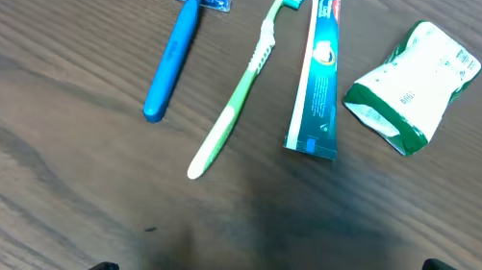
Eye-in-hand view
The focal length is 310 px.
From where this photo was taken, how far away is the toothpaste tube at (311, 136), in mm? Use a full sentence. In camera coordinates, the toothpaste tube at (311, 136) has a depth of 191 mm.
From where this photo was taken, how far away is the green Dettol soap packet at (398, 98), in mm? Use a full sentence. In camera coordinates, the green Dettol soap packet at (398, 98) has a depth of 183 mm.
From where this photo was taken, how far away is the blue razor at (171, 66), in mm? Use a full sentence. In camera coordinates, the blue razor at (171, 66) has a depth of 194 mm.
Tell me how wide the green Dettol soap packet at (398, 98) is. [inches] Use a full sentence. The physical width of the green Dettol soap packet at (398, 98) comes out to 1.8 in.
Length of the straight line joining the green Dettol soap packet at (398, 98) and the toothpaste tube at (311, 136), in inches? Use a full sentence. The green Dettol soap packet at (398, 98) and the toothpaste tube at (311, 136) sit about 2.2 in from each other.
